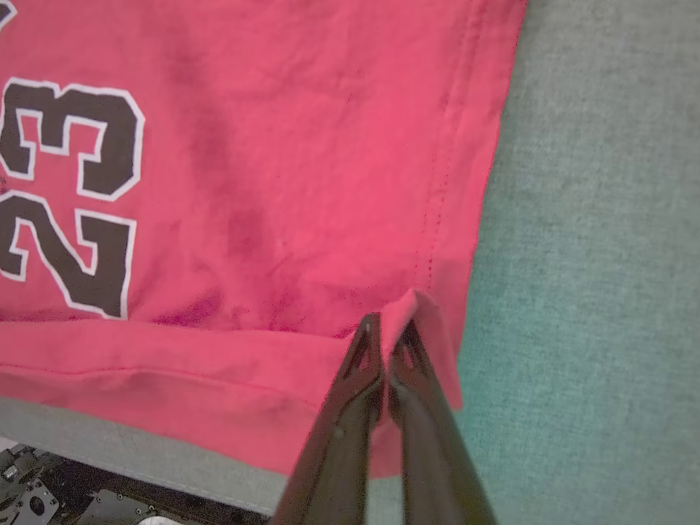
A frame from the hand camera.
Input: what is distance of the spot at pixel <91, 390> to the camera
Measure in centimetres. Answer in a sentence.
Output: The estimated depth of the spot at pixel <91, 390> from the camera is 17.5 cm.
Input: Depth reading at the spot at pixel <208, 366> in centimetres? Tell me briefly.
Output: The depth of the spot at pixel <208, 366> is 14.8 cm.
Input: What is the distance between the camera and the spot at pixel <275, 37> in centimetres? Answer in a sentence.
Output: The distance between the lens and the spot at pixel <275, 37> is 15.3 cm.
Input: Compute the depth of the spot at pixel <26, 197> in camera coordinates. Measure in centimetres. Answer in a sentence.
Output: The distance from the camera to the spot at pixel <26, 197> is 19.4 cm.
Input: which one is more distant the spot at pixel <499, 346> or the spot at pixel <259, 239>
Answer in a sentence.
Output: Between the spot at pixel <499, 346> and the spot at pixel <259, 239>, the one lying at greater depth is the spot at pixel <259, 239>.
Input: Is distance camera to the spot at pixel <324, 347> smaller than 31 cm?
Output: Yes
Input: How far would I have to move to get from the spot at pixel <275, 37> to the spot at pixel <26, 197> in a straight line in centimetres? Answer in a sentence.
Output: The segment joining the spot at pixel <275, 37> and the spot at pixel <26, 197> has a length of 15.3 cm.
